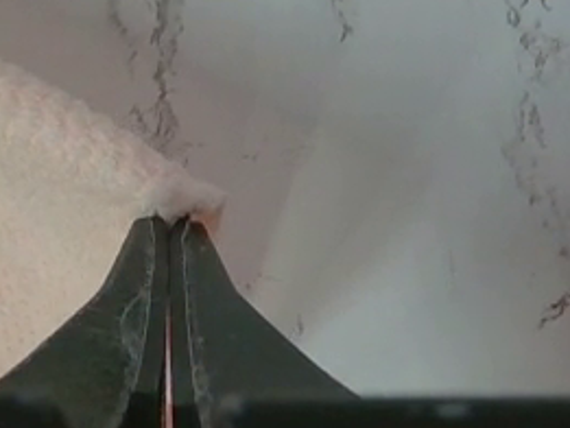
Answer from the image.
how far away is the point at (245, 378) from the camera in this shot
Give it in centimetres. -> It's about 8.5 cm away.
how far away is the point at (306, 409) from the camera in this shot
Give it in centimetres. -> Roughly 3.5 cm from the viewpoint.
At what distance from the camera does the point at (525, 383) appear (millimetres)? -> Its depth is about 221 mm.
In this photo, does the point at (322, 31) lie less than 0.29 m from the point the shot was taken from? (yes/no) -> yes
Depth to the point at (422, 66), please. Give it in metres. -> I'd estimate 0.220 m.
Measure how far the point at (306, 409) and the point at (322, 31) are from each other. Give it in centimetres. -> Around 19.7 cm.
